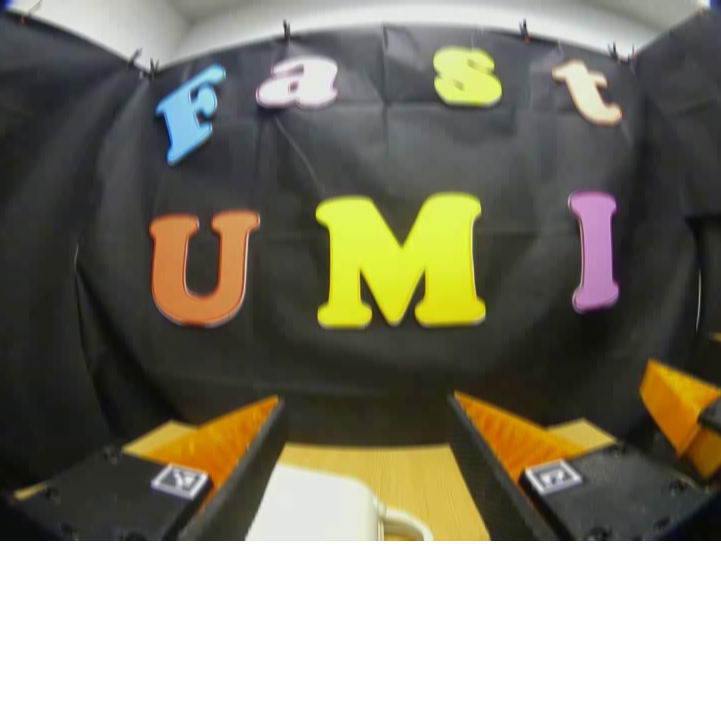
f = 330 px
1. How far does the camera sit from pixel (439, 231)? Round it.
Looking through the camera, pixel (439, 231) is about 63cm away.
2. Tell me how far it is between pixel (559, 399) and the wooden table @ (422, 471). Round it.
The distance separating pixel (559, 399) and the wooden table @ (422, 471) is roughly 38cm.
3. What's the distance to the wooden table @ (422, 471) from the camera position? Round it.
The wooden table @ (422, 471) appears at a camera distance of 50cm.
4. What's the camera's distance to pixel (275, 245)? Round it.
Pixel (275, 245) lies at roughly 65cm from the camera.
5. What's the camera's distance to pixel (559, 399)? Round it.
Seen from the camera, pixel (559, 399) lies at a depth of 60cm.
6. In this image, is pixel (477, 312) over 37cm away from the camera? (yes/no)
Yes.
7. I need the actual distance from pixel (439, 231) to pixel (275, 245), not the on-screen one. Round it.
A string stretched from pixel (439, 231) to pixel (275, 245) would measure 34cm.
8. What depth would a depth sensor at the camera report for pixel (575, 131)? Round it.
From the lens, pixel (575, 131) is about 63cm away.
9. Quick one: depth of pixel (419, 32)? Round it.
Pixel (419, 32) is at a depth of 67cm.
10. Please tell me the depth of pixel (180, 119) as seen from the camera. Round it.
The camera's distance to pixel (180, 119) comes out to 66cm.
